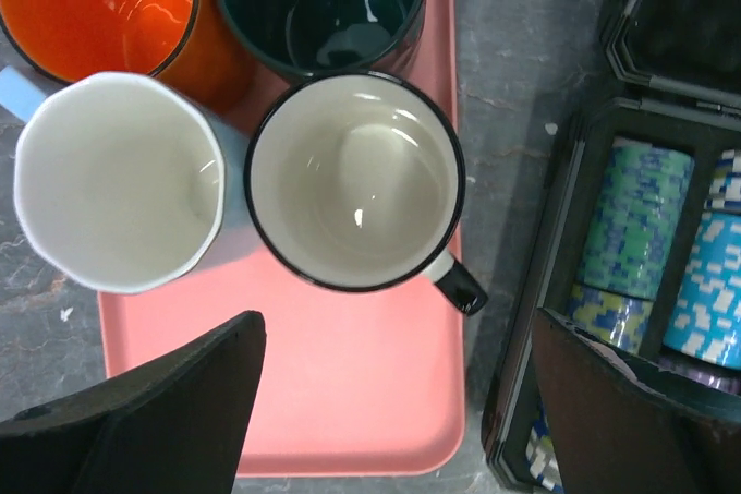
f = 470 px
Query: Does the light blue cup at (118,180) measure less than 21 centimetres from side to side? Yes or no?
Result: Yes
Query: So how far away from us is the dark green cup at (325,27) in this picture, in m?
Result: 0.271 metres
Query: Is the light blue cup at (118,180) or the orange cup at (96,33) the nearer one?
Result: The light blue cup
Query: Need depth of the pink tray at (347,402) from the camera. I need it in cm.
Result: 29.5 centimetres
